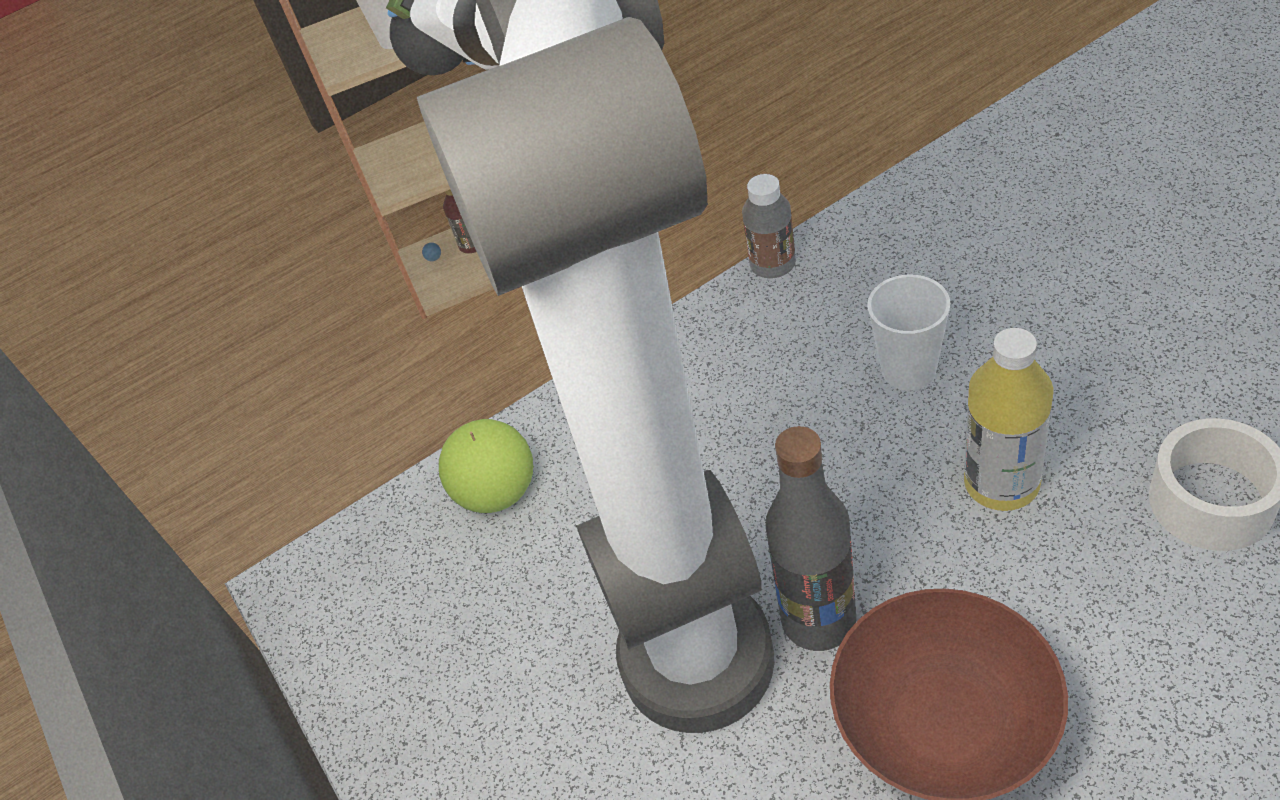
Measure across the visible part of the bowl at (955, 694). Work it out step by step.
Physical size ≈ 16.5 cm
Endpoints: (830, 694), (1067, 694)
Size in the image = 1067 − 830 = 237 px
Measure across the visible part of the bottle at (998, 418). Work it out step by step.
Physical size ≈ 6.1 cm
Endpoints: (967, 416), (1049, 422)
Size in the image = √((1049 − 967)² + (422 − 416)²) = 82 px
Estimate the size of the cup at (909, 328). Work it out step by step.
Physical size ≈ 10.2 cm
Endpoints: (909, 275), (909, 389)
Size in the image = 389 − 275 = 114 px
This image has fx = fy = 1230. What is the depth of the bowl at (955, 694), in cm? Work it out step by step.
Distance = focal length × physical size ÷ size in the image = 1230 × 16.5 ÷ 237 = 85.6 cm
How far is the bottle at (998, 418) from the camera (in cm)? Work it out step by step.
Distance = focal length × physical size ÷ size in the image = 1230 × 6.1 ÷ 82 = 91.5 cm
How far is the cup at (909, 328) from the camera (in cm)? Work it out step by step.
Distance = focal length × physical size ÷ size in the image = 1230 × 10.2 ÷ 114 = 110.1 cm
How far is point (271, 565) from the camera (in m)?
1.108
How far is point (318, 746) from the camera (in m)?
0.985
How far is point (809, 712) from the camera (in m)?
0.932
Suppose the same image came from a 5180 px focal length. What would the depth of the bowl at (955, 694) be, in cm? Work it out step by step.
Distance = focal length × physical size ÷ size in the image = 5180 × 16.5 ÷ 237 = 360.6 cm
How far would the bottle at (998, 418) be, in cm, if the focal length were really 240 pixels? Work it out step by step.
Distance = focal length × physical size ÷ size in the image = 240 × 6.1 ÷ 82 = 17.9 cm
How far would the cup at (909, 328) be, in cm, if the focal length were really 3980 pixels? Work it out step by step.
Distance = focal length × physical size ÷ size in the image = 3980 × 10.2 ÷ 114 = 356.1 cm
